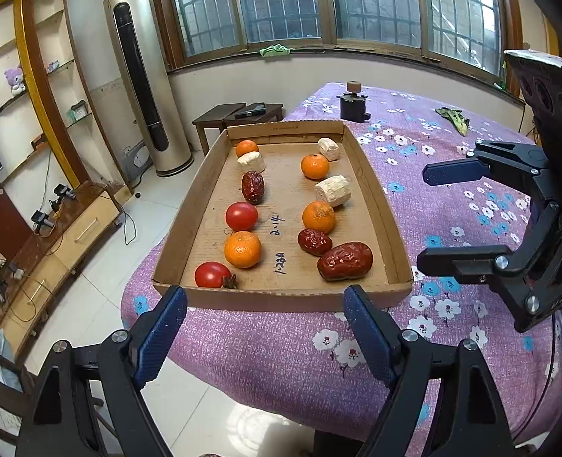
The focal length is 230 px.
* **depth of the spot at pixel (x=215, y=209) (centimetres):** 27.1
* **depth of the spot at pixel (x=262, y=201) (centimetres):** 27.2
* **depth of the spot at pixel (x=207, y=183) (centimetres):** 28.5
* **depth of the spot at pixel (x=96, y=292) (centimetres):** 105.1
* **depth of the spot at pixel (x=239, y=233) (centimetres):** 20.3
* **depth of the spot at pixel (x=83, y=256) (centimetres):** 114.6
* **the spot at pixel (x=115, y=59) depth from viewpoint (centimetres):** 112.6
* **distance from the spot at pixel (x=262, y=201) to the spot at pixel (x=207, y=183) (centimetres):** 7.8
